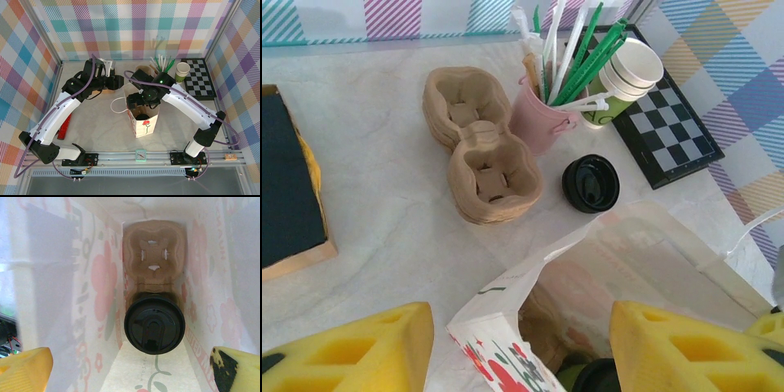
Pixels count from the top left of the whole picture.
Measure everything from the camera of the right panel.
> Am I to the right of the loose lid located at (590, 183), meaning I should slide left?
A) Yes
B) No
B
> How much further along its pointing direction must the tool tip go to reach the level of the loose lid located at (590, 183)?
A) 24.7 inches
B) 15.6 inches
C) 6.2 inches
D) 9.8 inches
B
